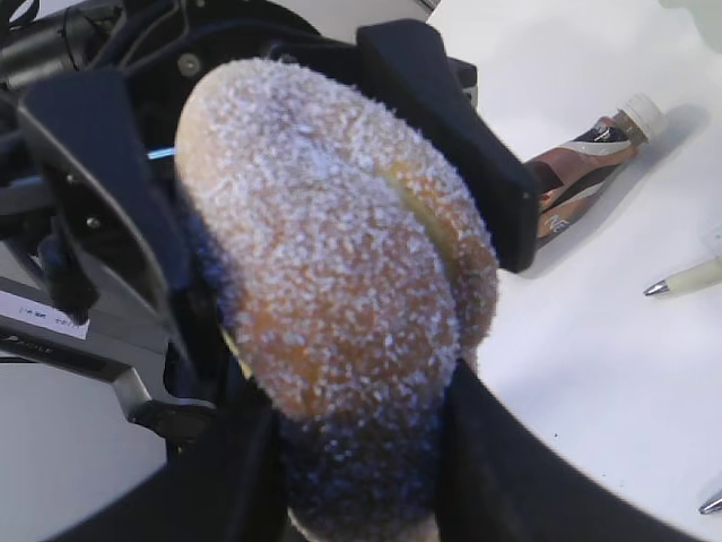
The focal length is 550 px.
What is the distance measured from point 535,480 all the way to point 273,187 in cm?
5.6

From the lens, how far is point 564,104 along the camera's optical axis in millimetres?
496

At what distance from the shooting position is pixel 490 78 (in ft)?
1.955

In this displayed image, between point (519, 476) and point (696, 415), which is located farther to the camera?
point (696, 415)

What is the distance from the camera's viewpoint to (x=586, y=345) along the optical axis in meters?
0.398

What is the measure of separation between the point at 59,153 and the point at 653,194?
0.394 meters

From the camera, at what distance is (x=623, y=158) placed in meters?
0.409

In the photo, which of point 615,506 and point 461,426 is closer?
point 615,506

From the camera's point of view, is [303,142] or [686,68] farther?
[686,68]

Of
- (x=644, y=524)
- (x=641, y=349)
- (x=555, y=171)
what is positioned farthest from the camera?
(x=555, y=171)

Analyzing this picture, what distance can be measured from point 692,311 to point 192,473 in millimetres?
360

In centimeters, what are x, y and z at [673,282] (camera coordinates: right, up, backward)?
(20.1, -0.7, -36.0)

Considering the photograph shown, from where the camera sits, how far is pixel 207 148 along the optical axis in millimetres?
92

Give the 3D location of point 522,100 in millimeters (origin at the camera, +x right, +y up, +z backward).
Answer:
(160, 169, -543)

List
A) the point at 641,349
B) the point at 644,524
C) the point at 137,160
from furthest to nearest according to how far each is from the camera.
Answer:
the point at 641,349, the point at 137,160, the point at 644,524

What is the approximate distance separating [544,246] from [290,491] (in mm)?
403

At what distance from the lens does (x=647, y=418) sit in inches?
13.79

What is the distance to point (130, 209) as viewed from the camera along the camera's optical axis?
0.340 feet

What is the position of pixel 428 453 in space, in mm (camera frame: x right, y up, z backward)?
(11, -30, -94)

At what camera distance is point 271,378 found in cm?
8.8

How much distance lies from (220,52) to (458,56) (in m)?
0.557

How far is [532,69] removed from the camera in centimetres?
54.8
